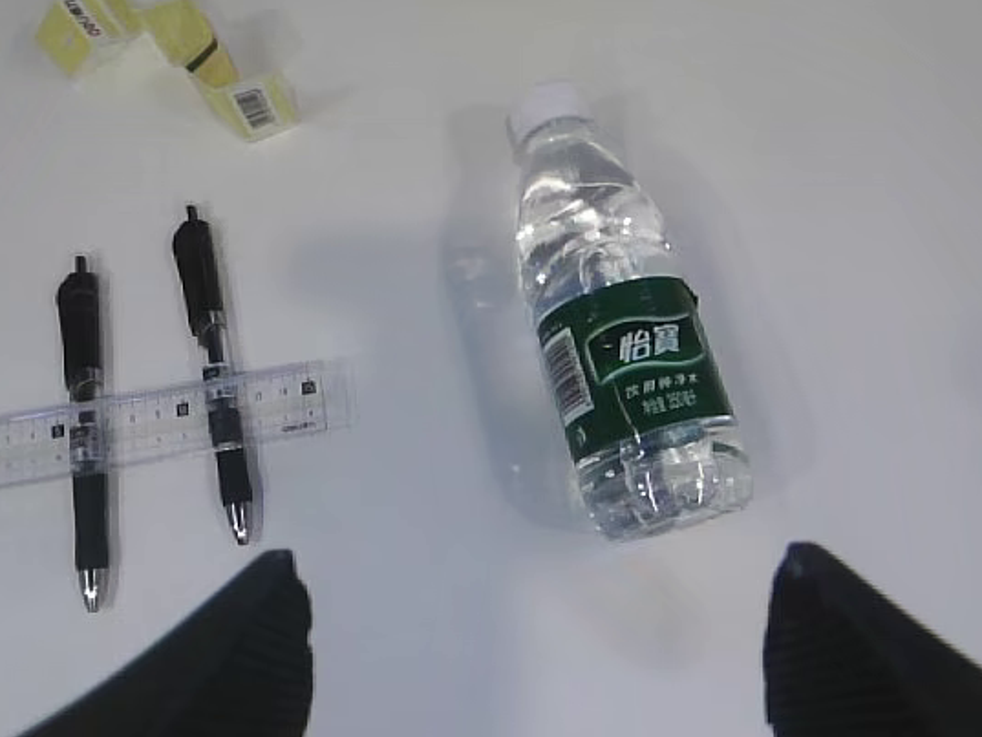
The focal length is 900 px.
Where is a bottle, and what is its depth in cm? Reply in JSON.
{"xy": [651, 428], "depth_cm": 29.6}
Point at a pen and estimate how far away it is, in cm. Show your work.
Position in the image: (192, 240)
Edges: (186, 211), (246, 544)
Size in the image = √((246 - 186)² + (544 - 211)²) = 338 px
Real size ≈ 14.4 cm
Depth = focal length · real size / size in the image = 900 · 14.4 / 338 = 38.3 cm
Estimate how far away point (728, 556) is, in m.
0.340
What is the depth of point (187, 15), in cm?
37.9
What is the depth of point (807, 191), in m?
0.377
